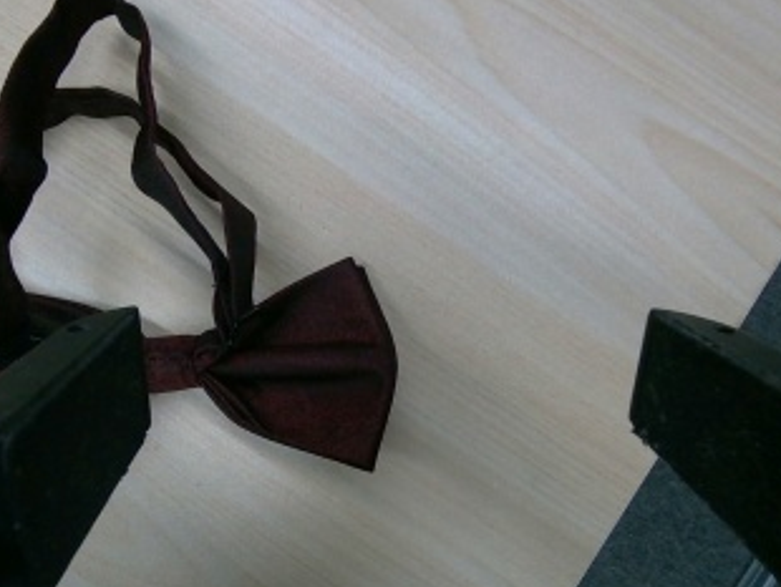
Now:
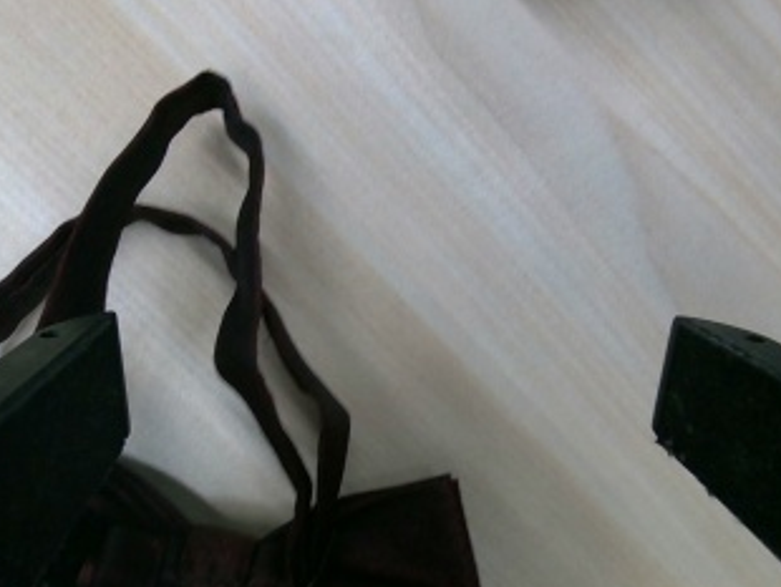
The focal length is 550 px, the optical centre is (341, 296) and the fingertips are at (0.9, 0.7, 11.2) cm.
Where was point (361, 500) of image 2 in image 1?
[278, 289]
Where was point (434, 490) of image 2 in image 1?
[340, 271]
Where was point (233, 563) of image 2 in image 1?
[180, 345]
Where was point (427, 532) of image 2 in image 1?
[337, 302]
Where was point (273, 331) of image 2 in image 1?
[174, 152]
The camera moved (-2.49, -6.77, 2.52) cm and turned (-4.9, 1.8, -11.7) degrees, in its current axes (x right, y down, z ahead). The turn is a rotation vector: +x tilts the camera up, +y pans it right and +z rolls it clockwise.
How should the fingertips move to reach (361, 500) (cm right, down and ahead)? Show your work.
In image 1: (278, 289)
Lens distortion: small
With the camera's turn undone = (278, 289) rotated by (4.9, -1.8, 11.7) degrees = (268, 227)
Parallax in y = 227 - 500 = -273 px
Pixels from centre = 227 - 296 = -69 px
Depth = (focal length × move down - pixels from centre × move ahead) / parallax = (550 × (-6.77) - (-69) × 2.52) / (-273) = (-3723.5 - (-173.88)) / (-273) = -3549.62 / (-273) = 13.0 cm
Right of the camera = (x - centre x) × depth / focal length = (361 - 341) × 13.0 / 550 = 0.5 cm
Down from the camera = (y - centre y) × depth / focal length = (500 - 296) × 13.0 / 550 = 4.8 cm
Offset = (right, down, depth) - fingertips = (0.5, 4.8, 13.0) - (0.9, 0.7, 11.2) = (-0.4, 4.1, 1.8) cm
Between the fingers? no
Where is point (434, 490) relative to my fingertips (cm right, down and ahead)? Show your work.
In image 1: (340, 271)
Lens distortion: small
With the camera's turn undone = (340, 271) rotated by (4.9, -1.8, 11.7) degrees = (333, 222)
Parallax in y = 222 - 490 = -268 px
Pixels from centre = 222 - 296 = -74 px
Depth = (focal length × move down - pixels from centre × move ahead) / parallax = (550 × (-6.77) - (-74) × 2.52) / (-268) = (-3723.5 - (-186.48)) / (-268) = -3537.02 / (-268) = 13.2 cm
Right of the camera = (x - centre x) × depth / focal length = (434 - 341) × 13.2 / 550 = 2.2 cm
Down from the camera = (y - centre y) × depth / focal length = (490 - 296) × 13.2 / 550 = 4.7 cm
Offset = (right, down, depth) - fingertips = (2.2, 4.7, 13.2) - (0.9, 0.7, 11.2) = (1.3, 4.0, 2.0) cm
Between the fingers? no
